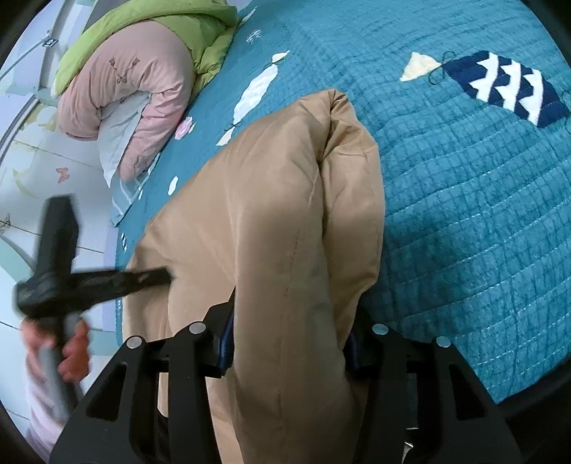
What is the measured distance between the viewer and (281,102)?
181 millimetres

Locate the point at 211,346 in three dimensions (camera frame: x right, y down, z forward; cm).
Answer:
(-2.7, 4.2, 7.0)

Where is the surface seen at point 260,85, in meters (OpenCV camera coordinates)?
(-0.029, -0.177, 0.221)

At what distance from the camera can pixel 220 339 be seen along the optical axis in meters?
0.072

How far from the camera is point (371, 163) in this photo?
0.350ft

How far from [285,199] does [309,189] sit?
0.012 m

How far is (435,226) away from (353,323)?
6.2cm

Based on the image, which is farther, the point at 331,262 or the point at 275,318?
the point at 331,262

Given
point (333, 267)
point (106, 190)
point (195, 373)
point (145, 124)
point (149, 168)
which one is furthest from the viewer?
point (106, 190)

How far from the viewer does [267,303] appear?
0.254ft

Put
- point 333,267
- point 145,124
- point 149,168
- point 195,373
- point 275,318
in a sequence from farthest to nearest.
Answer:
point 149,168 > point 145,124 > point 333,267 > point 275,318 > point 195,373

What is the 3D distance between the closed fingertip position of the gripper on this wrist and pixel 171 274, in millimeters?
107

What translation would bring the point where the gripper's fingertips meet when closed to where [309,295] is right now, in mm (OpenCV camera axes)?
(8, -13, -50)

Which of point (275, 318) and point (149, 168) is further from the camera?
point (149, 168)

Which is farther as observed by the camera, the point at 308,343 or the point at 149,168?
the point at 149,168

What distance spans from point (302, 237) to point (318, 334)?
0.125 feet

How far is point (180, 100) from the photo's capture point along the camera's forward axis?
36.9 centimetres

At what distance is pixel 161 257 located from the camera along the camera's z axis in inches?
6.98

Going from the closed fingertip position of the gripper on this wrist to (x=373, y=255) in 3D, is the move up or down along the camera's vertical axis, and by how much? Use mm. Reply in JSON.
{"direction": "up", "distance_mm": 26}

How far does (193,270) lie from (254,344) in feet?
0.339

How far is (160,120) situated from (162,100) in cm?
5.5

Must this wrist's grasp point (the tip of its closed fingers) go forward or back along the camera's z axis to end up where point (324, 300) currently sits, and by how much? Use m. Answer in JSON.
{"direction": "back", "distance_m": 0.049}

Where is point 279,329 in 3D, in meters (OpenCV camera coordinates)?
(-0.002, 0.035, 0.073)

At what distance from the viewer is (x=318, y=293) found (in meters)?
0.080

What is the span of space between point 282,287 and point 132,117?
1.957 feet

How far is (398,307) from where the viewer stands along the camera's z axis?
0.096m

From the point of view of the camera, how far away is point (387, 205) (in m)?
0.109
